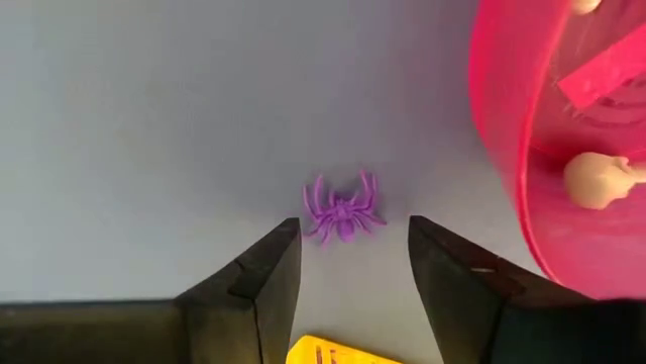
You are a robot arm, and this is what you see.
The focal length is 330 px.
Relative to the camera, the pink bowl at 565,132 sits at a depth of 96 mm.
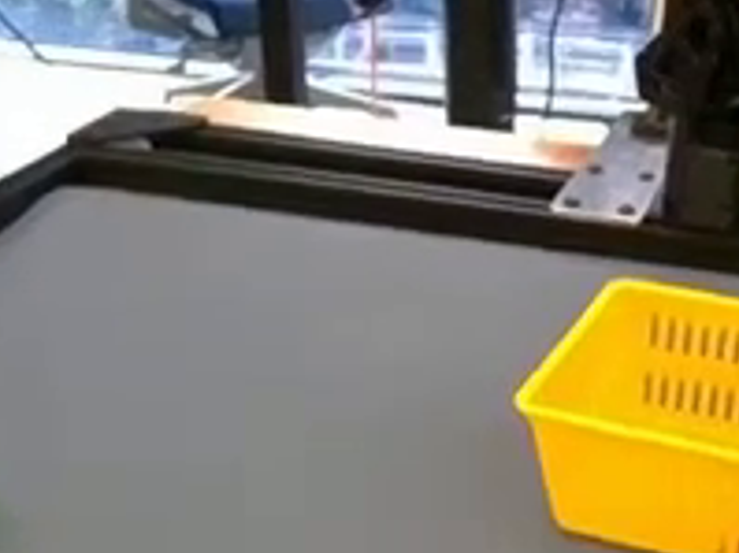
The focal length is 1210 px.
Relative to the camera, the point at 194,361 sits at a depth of 567 mm.
